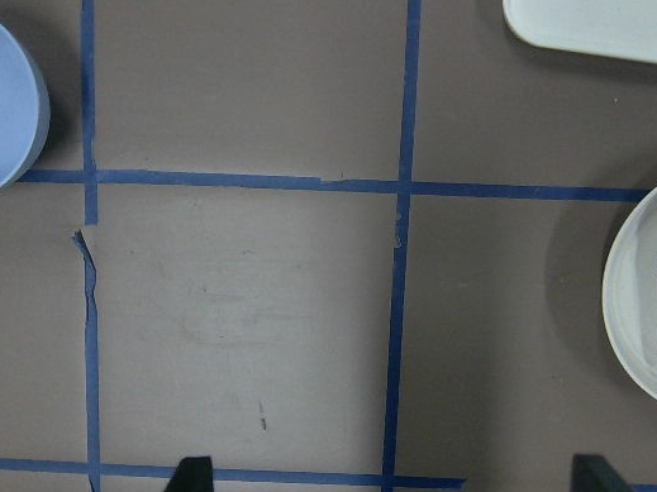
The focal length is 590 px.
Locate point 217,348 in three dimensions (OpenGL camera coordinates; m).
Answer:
(-0.089, -0.082, -0.468)

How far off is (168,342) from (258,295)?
0.082 metres

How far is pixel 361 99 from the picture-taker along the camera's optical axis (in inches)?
17.51

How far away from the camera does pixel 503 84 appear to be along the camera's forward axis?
440 mm

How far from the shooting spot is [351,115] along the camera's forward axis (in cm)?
44.6

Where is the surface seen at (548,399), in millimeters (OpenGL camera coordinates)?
(177, -123, -464)

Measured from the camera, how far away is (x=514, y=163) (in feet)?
1.464

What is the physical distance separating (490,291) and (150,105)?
298 mm

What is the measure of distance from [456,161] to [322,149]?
0.103 m

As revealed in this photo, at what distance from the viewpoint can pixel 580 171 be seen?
0.445 meters

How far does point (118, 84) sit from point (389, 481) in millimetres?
378

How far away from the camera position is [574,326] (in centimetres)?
45.8

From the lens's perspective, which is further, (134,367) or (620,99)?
(134,367)

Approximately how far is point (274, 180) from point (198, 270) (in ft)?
0.303

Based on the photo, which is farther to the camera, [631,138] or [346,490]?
[346,490]

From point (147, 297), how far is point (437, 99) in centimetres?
27.2

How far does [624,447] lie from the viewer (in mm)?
466

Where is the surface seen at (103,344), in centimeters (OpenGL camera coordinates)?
(-17.9, -7.9, -47.0)

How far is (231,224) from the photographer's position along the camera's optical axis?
45.7 centimetres

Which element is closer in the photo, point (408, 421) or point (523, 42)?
point (523, 42)

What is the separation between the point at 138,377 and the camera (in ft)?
1.549
